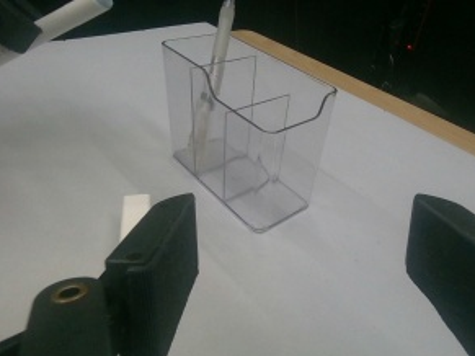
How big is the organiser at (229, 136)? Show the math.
Physical size ≈ 11.9 cm
Opposite edges: (218, 196), (255, 49)
Apparent size = √((255 − 218)² + (196 − 49)²) = 152 px
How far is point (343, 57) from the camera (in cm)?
172.3
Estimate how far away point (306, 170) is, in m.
0.258
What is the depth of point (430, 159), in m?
0.373
